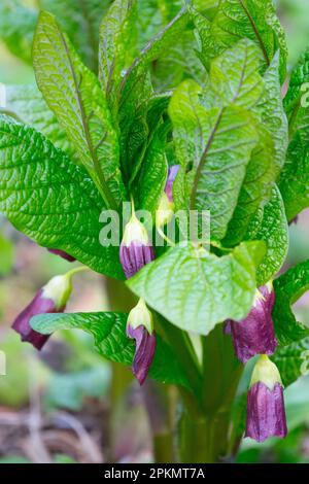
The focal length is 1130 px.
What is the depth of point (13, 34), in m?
0.59
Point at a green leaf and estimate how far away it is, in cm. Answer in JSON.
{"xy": [78, 107], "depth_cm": 40.6}
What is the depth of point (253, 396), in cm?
41.5
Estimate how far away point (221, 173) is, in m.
0.39
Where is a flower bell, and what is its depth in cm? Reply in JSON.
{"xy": [266, 403], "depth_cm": 41.1}
